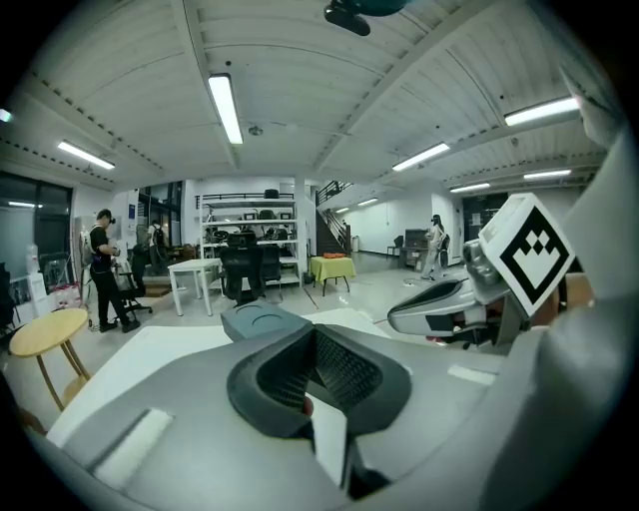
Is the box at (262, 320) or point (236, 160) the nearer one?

the box at (262, 320)

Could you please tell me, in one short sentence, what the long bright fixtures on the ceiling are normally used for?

They are normally used to light up the room.

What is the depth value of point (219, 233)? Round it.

about 280 cm

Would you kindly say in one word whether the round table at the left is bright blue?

No

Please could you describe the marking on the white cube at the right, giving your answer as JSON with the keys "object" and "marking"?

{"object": "white cube", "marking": "black diamond-like square border with a blocky black-and-white pattern inside"}

